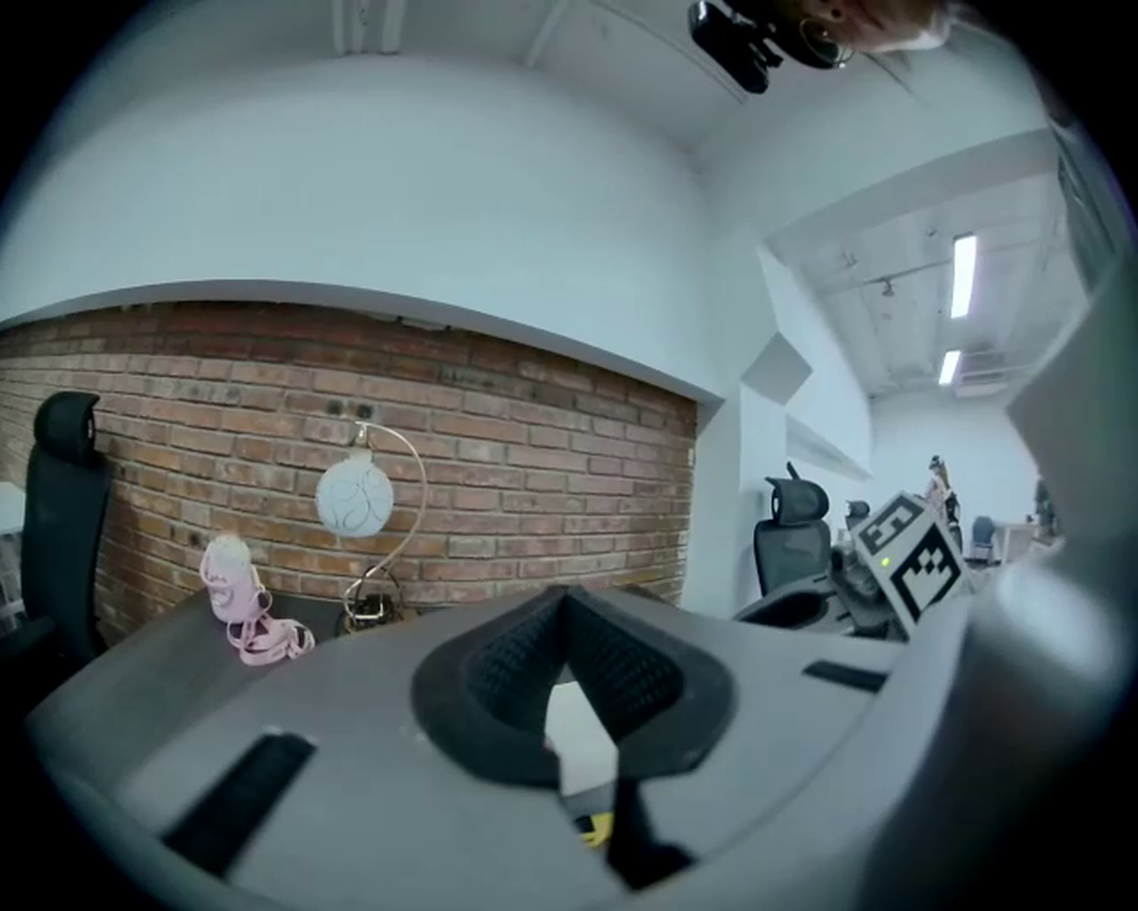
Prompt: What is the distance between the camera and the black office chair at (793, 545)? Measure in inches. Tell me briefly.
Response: About 27.5 inches.

